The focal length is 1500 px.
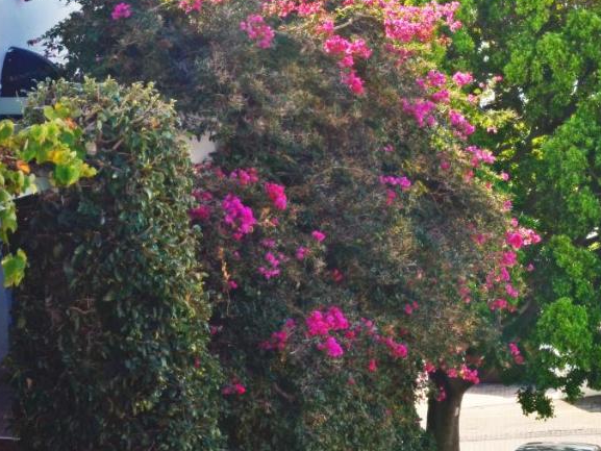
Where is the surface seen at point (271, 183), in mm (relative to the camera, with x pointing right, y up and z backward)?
(-256, 369, -13272)

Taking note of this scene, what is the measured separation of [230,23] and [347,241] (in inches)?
94.7

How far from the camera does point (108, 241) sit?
10.9 meters

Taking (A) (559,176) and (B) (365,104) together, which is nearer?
(B) (365,104)

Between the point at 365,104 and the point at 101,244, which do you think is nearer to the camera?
the point at 101,244

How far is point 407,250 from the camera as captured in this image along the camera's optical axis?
1426 cm

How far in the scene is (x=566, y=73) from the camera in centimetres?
2263

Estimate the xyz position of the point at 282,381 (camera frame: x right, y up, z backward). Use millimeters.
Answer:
(-147, -1329, -12853)

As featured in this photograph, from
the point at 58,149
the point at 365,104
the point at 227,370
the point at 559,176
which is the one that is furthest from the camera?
the point at 559,176

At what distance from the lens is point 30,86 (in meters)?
16.4

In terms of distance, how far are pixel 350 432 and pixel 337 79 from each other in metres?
3.49

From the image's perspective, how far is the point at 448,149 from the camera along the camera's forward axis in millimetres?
16453

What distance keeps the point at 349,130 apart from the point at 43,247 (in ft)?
15.7

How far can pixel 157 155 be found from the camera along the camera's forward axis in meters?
11.1

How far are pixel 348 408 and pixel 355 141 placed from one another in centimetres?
297

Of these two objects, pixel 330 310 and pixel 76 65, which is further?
pixel 76 65

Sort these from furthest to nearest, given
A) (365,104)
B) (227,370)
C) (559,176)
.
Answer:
(559,176)
(365,104)
(227,370)

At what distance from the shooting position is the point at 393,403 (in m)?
15.0

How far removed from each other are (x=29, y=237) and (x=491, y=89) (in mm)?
13289

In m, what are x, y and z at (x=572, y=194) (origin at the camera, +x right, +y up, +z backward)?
(4.09, 0.47, -22.30)

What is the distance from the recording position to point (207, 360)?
11609 mm

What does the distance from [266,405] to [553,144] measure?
10916 mm

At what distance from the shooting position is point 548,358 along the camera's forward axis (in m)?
22.3
